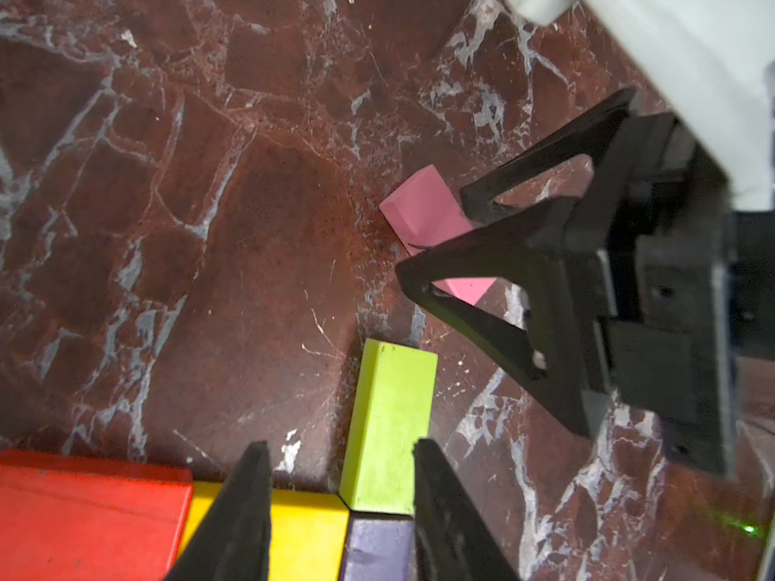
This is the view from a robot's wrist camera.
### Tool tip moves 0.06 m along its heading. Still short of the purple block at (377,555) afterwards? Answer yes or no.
No.

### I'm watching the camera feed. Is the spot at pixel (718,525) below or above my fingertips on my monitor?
Below.

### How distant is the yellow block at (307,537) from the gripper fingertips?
About 7.9 cm.

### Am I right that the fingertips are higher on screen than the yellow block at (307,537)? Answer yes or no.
Yes.

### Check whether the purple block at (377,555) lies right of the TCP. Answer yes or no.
Yes.

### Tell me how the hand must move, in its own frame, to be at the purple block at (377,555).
Right by 1.4 cm, down by 9.0 cm and forward by 2.6 cm.

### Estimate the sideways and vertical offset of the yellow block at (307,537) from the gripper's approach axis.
Left by 1.3 cm and down by 7.4 cm.

